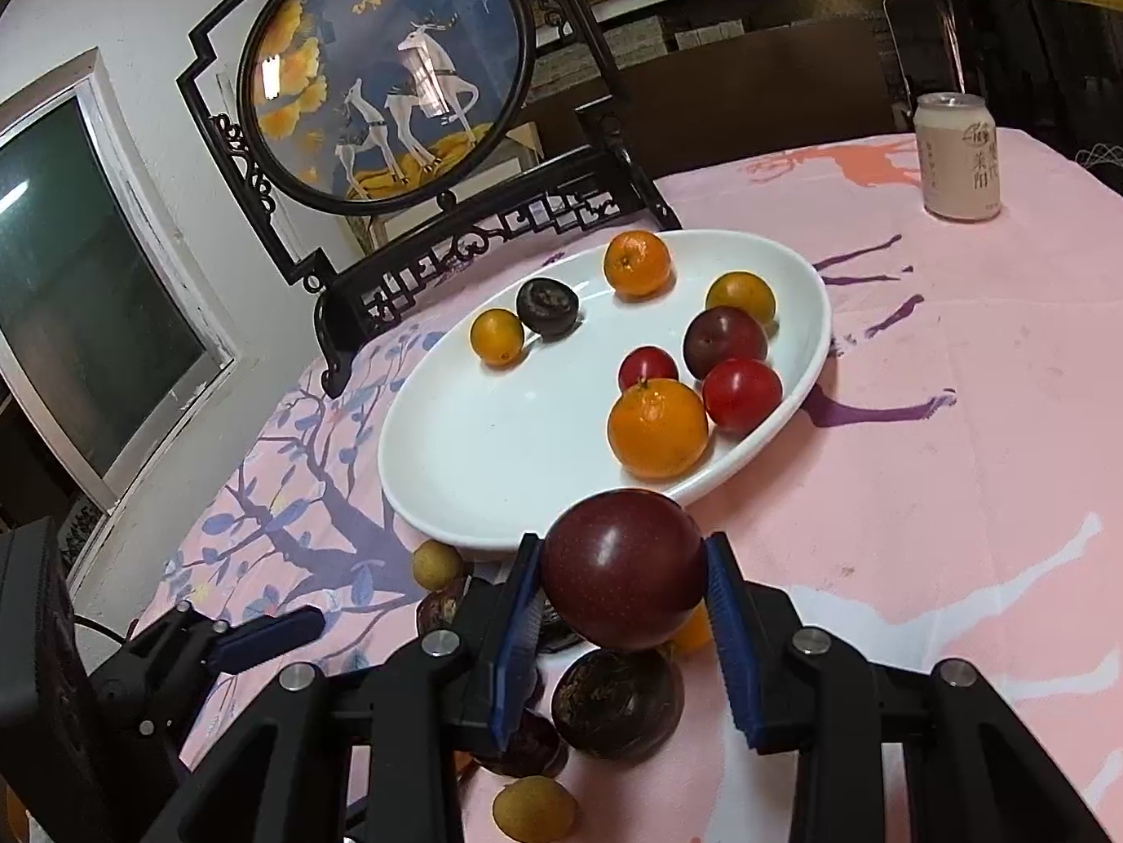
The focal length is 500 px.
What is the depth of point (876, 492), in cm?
17.3
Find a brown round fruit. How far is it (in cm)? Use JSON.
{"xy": [617, 703], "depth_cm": 13.0}
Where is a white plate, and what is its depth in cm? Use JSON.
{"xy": [489, 459], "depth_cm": 26.4}
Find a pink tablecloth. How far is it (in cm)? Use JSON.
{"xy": [1001, 459], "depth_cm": 15.6}
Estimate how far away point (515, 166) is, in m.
1.113
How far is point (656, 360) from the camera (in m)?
0.232
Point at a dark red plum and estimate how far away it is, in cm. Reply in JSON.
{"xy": [624, 569], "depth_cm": 10.4}
